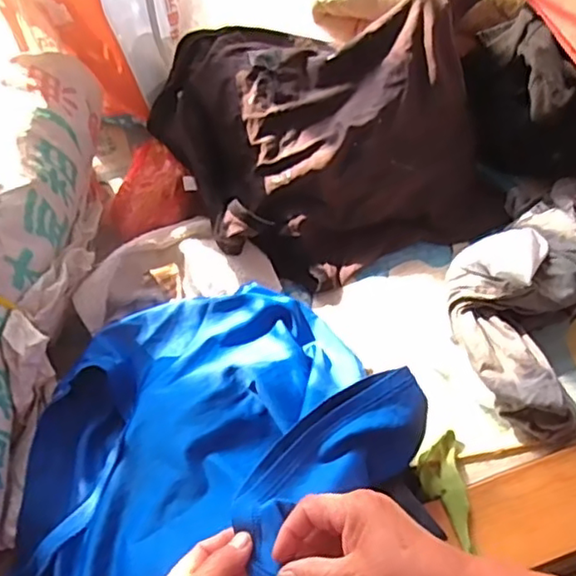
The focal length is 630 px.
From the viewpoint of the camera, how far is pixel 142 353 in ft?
2.365

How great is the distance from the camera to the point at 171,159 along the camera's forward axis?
0.856m

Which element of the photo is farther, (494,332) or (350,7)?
(350,7)

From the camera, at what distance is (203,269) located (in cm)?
79.3

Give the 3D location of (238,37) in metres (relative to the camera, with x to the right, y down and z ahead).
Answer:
(-0.068, -0.348, 0.888)

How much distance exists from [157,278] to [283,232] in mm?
174

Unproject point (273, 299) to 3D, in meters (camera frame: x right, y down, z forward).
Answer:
(-0.016, 0.014, 0.731)

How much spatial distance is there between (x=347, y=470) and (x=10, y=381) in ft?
1.170

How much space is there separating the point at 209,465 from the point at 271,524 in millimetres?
181

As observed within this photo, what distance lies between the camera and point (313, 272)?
821 mm

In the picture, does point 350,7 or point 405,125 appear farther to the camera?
point 350,7

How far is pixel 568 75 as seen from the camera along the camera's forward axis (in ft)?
2.574

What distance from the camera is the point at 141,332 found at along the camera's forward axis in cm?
72.3

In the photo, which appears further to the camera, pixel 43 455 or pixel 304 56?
pixel 304 56

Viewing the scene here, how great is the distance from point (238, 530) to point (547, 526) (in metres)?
0.353

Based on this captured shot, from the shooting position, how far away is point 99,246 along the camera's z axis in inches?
35.55

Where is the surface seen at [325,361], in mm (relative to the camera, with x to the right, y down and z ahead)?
(41, 81, 686)

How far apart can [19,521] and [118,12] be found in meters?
0.629

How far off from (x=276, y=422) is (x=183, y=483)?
0.107m

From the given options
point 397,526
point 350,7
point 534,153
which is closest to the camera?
point 397,526

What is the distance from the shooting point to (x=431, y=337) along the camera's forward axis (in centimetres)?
76.2

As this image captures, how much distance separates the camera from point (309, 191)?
80.9 centimetres

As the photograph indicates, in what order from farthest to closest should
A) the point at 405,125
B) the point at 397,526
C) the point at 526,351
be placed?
the point at 405,125, the point at 526,351, the point at 397,526
